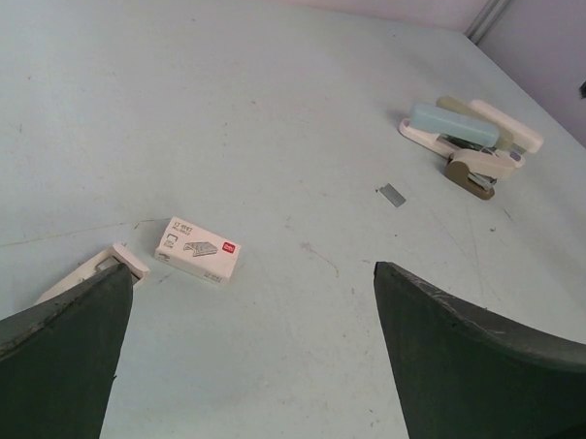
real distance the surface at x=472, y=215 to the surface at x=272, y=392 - 12.6in
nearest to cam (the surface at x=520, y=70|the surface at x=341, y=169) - the surface at x=341, y=169
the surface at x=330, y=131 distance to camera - 18.7in
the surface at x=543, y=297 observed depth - 17.0in
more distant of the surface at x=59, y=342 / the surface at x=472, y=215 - the surface at x=472, y=215
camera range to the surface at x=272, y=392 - 10.3in
